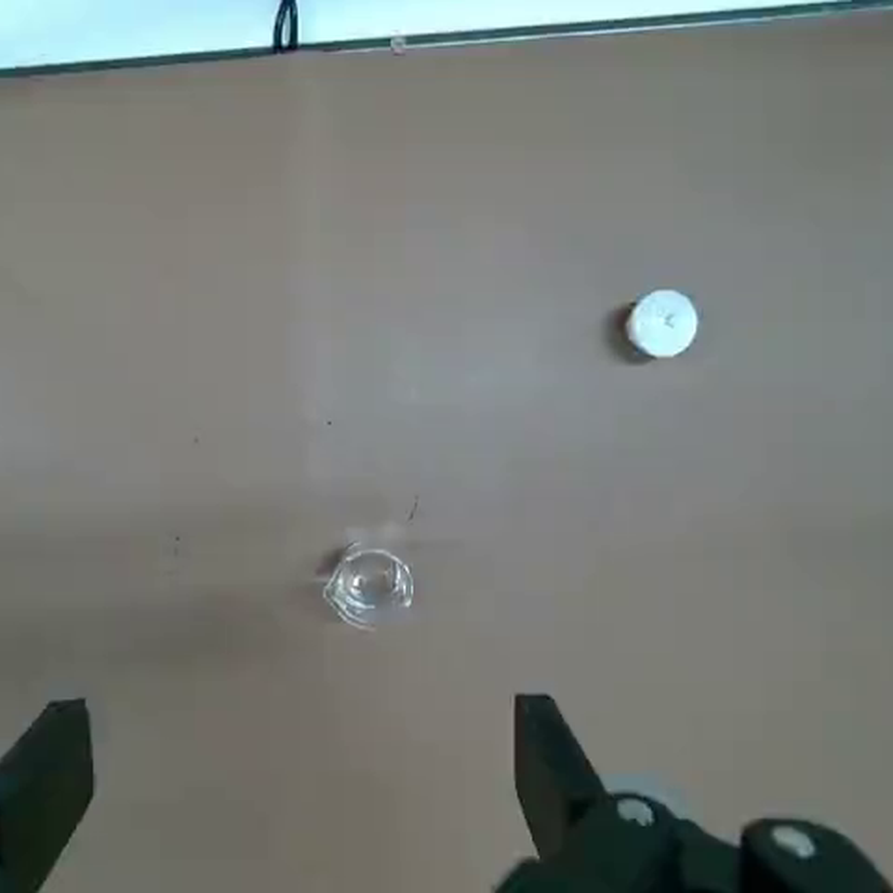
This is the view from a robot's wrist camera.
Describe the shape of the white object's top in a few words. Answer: Round, like a disc
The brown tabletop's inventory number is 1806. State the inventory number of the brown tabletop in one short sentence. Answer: The brown tabletop's inventory number is 1806.
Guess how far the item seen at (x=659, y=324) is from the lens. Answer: 55.6 centimetres
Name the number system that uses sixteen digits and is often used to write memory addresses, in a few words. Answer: Hexadecimal
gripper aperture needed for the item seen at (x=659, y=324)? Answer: 5.8 centimetres
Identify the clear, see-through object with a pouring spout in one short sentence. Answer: It is a small glass beaker.
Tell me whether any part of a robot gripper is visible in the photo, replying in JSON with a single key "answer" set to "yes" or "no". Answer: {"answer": "yes"}
